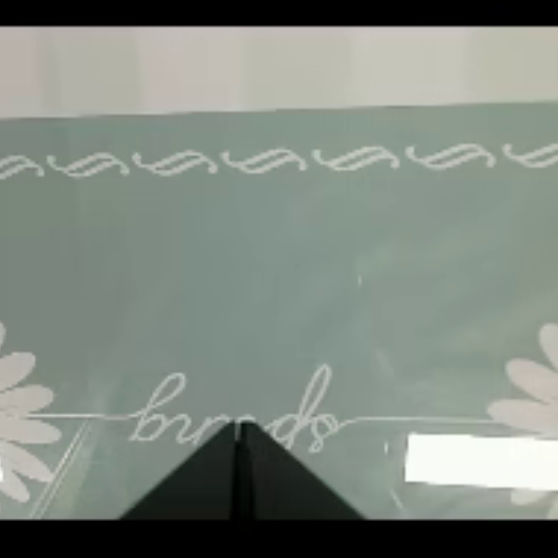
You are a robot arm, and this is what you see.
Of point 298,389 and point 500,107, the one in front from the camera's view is point 500,107.
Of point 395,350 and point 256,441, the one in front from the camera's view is point 256,441.
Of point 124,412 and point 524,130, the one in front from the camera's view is point 524,130.
